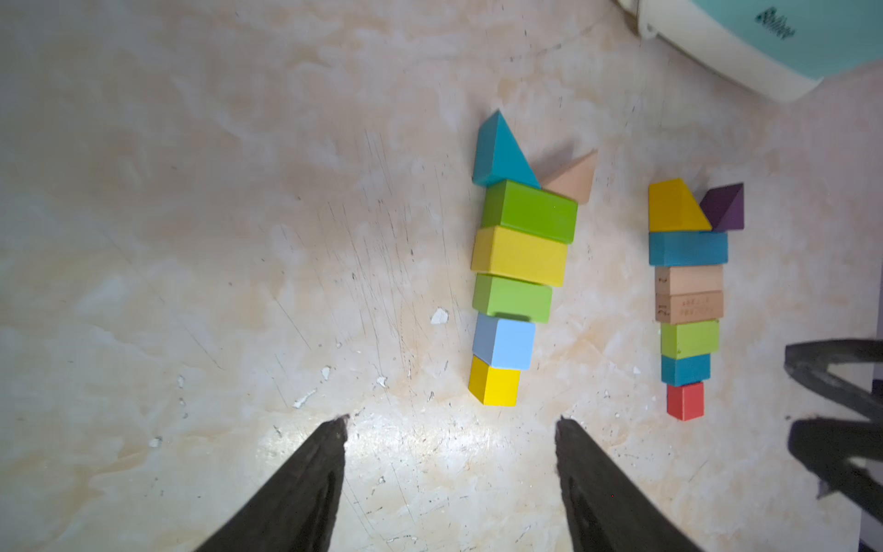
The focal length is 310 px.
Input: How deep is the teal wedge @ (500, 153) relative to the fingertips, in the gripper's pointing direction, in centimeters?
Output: Counting only the direction the gripper points, the teal wedge @ (500, 153) is ahead of the jaw tips by 14.5 centimeters.
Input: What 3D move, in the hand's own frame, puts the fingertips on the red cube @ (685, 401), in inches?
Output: In the tool frame, the offset from the fingertips to the red cube @ (685, 401) is 8.8 inches to the right, 5.7 inches down and 5.4 inches forward.
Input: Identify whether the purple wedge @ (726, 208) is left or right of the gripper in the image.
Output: Relative to the end effector, the purple wedge @ (726, 208) falls on the right.
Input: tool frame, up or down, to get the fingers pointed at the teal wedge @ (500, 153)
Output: In the tool frame, the vertical direction toward the teal wedge @ (500, 153) is up.
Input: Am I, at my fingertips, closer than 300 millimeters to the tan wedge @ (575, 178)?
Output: Yes
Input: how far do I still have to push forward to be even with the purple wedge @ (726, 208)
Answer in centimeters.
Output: The purple wedge @ (726, 208) lies ahead of the gripper tips, along the gripper axis, by 21.1 centimeters.
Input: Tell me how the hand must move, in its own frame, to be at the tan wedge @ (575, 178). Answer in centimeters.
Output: The fingertips will meet the tan wedge @ (575, 178) after a gripper-frame move of 9.3 centimeters to the right, 4.0 centimeters up and 16.0 centimeters forward.
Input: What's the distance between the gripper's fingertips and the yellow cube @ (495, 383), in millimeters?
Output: The gap from the gripper tips to the yellow cube @ (495, 383) is around 115 millimeters.
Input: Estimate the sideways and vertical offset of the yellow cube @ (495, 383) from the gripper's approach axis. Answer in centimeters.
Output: Aligning the claw with the yellow cube @ (495, 383) in gripper coordinates takes 3.3 centimeters to the right and 6.9 centimeters down.
